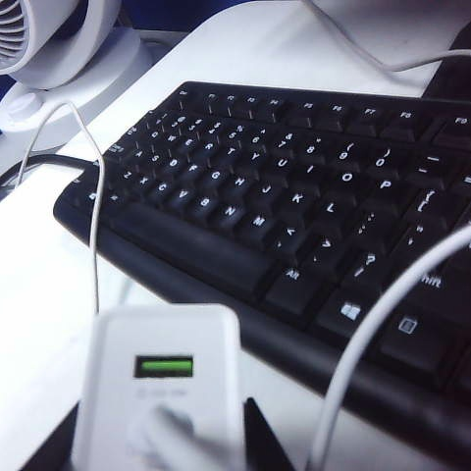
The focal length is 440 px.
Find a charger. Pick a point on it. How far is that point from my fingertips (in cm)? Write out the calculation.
Where the fingertips would meet: at (167, 407), depth ~ 9.6 cm
Charger: at (160, 389), depth ~ 8.8 cm
Forward = object depth - fingertip depth = 8.8 - 9.6 = -0.8 cm
Right of the fingertips ~ -0.1 cm
Down from the fingertips ~ -0.7 cm
Total distance = sqrt(forward**2 + right**2 + down**2) = sqrt((-0.8)**2 + (-0.1)**2 + (-0.7)**2) = 1.1 cm
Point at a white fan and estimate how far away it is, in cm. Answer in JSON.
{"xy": [8, 43], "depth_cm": 44.2}
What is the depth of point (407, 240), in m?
0.167
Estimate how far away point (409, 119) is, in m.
0.214
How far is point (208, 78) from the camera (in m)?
0.397
